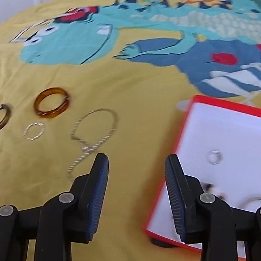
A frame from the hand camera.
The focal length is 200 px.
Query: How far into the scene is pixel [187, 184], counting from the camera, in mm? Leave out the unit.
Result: 89
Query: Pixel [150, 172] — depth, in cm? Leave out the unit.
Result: 26.1
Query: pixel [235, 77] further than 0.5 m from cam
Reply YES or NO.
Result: NO.
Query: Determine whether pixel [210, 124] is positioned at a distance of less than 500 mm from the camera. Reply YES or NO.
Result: YES.
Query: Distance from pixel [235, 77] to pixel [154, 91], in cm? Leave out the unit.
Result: 16.2
